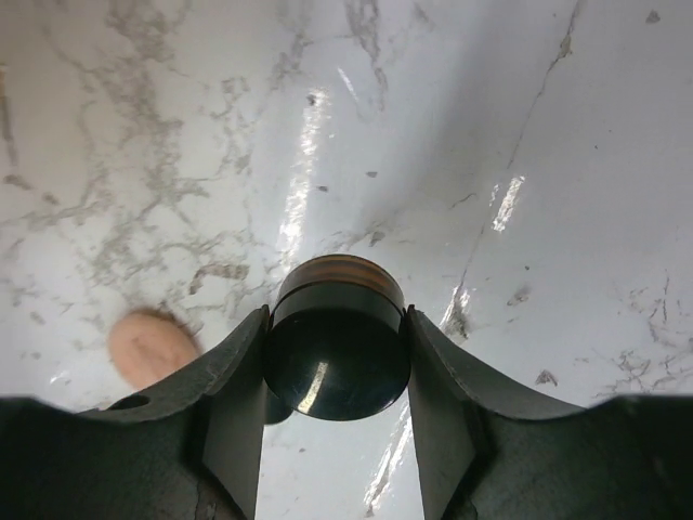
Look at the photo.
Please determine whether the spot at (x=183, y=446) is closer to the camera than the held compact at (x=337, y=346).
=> yes
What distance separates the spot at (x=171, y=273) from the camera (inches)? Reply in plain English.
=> The spot at (x=171, y=273) appears at a camera distance of 9.1 in.
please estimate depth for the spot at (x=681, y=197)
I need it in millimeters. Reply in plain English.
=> The camera sees the spot at (x=681, y=197) at a depth of 160 mm.
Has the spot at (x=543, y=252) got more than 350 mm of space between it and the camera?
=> no
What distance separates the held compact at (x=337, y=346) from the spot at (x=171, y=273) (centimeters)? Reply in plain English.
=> The distance of the held compact at (x=337, y=346) from the spot at (x=171, y=273) is about 14.3 cm.
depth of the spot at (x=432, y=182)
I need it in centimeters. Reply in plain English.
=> Along the camera's viewing axis, the spot at (x=432, y=182) is 17.9 cm out.
